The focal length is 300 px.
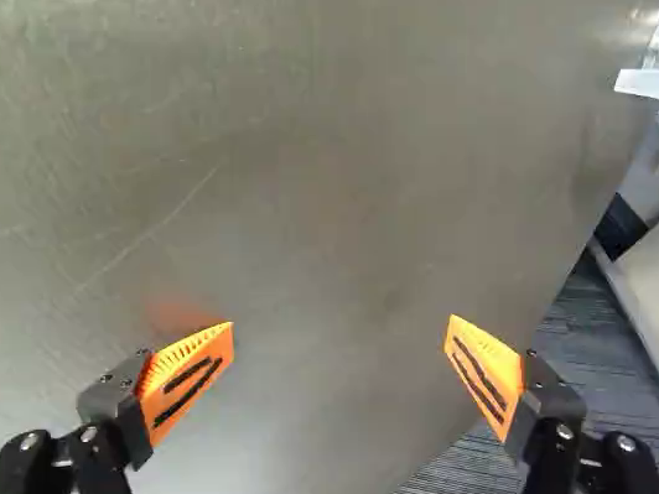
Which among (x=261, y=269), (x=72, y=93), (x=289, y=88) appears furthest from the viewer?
(x=261, y=269)

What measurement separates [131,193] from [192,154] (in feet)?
0.090

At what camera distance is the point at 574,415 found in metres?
0.102

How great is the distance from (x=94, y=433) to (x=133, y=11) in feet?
0.443

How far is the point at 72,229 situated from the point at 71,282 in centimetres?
2.4

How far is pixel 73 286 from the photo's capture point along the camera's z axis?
119 millimetres

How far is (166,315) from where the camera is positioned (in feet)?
0.483

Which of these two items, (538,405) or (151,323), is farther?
(151,323)

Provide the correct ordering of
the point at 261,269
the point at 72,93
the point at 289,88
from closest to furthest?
the point at 72,93 → the point at 289,88 → the point at 261,269

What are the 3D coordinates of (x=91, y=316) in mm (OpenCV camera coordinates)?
(-105, 31, 128)

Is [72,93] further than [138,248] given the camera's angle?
No

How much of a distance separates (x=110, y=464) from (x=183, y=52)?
13.4 cm

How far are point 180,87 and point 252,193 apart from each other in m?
0.048

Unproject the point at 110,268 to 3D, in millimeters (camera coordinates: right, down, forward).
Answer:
(-93, 9, 124)

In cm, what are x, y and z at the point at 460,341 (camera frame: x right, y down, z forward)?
(7.2, 5.2, 16.0)

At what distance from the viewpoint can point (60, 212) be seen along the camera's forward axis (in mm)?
105

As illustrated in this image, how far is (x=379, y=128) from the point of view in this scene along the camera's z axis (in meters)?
0.154

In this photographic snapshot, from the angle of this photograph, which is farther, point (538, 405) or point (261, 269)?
point (261, 269)

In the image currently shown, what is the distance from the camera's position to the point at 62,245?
0.111m

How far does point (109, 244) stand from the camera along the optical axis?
119 mm

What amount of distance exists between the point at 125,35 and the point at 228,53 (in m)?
0.031

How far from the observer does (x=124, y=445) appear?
10.0 cm

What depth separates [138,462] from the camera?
11.0 cm
